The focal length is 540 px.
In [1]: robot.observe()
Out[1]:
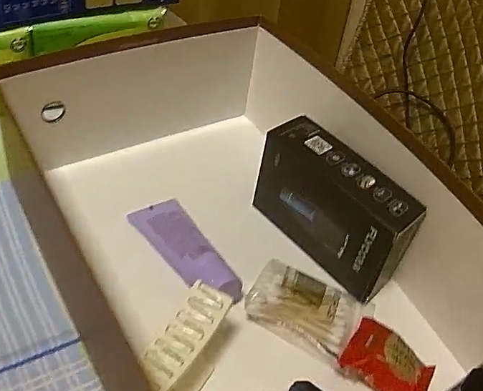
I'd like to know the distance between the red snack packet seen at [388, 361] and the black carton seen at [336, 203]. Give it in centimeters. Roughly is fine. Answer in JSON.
{"result_cm": 12}

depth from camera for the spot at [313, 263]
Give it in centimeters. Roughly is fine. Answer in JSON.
{"result_cm": 42}

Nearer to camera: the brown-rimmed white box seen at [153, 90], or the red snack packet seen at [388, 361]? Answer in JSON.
{"result": "red snack packet"}

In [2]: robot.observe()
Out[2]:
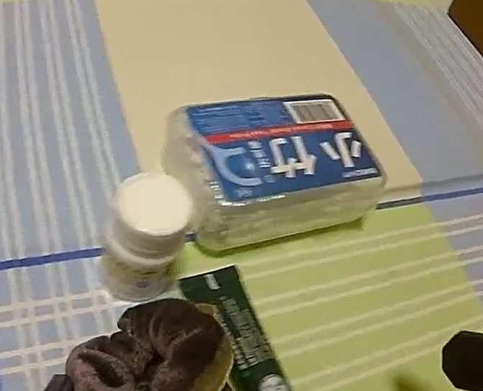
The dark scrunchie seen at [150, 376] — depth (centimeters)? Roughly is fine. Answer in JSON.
{"result_cm": 13}

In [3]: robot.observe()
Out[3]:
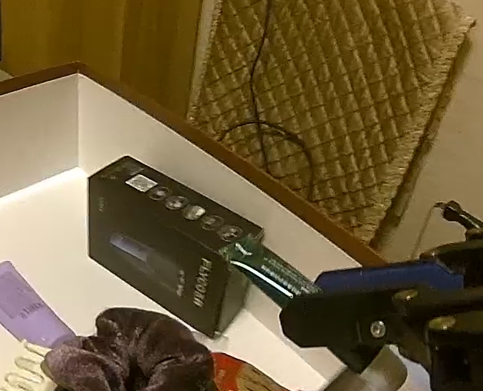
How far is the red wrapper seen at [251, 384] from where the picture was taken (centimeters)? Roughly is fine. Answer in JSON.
{"result_cm": 32}

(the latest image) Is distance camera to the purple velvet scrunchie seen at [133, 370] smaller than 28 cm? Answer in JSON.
{"result": true}

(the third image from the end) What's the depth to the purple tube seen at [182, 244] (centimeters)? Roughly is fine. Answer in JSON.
{"result_cm": 39}

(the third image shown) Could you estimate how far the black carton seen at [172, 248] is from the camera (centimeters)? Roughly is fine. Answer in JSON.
{"result_cm": 36}

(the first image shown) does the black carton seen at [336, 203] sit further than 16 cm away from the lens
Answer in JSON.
{"result": true}

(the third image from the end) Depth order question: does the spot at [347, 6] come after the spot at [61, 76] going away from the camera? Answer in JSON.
{"result": true}

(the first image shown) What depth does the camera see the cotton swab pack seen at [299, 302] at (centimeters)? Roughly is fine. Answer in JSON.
{"result_cm": 36}

